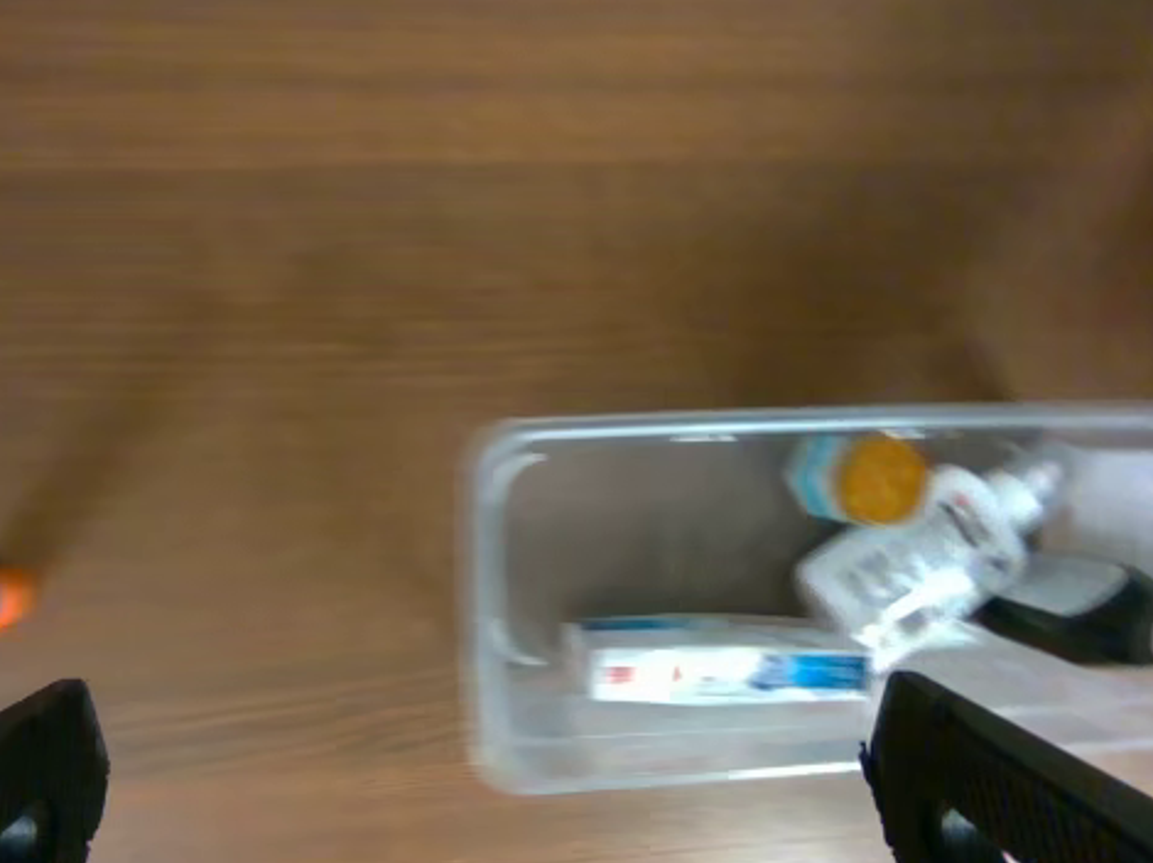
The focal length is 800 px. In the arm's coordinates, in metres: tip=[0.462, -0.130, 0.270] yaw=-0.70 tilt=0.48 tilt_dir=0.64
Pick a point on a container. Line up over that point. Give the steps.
Container: pixel (636, 518)
Where the gripper would land: (421, 517)
Offset right in the image: about 0.102 m
Offset up in the image: about 0.000 m
Image right, in the arm's axes = (cos(yaw), sin(yaw)) = (cos(-0.70), sin(-0.70)) = (0.765, -0.644)
Image up, in the arm's axes = (-sin(yaw), cos(yaw)) = (0.644, 0.765)
Move = offset right * image right + offset up * image up = 0.102 * (0.765, -0.644) + 0.000 * (0.644, 0.765) = (0.078, -0.066) m
New position = tip + move = (0.462, -0.130) + (0.078, -0.066) = (0.540, -0.196) m
Length of the move = sqrt(0.078^2 + (-0.066)^2) = 0.102 m
Lined up before moving (within 0.02 m)? 0.102 >= 0.02, so no
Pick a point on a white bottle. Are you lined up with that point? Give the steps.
White bottle: pixel (894, 582)
Where the gripper would land: (421, 517)
Offset right in the image: about 0.213 m
Offset up in the image: about -0.026 m
Image right, in the arm's axes = (cos(yaw), sin(yaw)) = (cos(-0.70), sin(-0.70)) = (0.765, -0.644)
Image up, in the arm's axes = (-sin(yaw), cos(yaw)) = (0.644, 0.765)
Move = offset right * image right + offset up * image up = 0.213 * (0.765, -0.644) + (-0.026) * (0.644, 0.765) = (0.146, -0.157) m
New position = tip + move = (0.462, -0.130) + (0.146, -0.157) = (0.608, -0.287) m
Length of the move = sqrt(0.146^2 + (-0.157)^2) = 0.214 m
Lined up (within 0.02 m)? 0.214 >= 0.02, so no
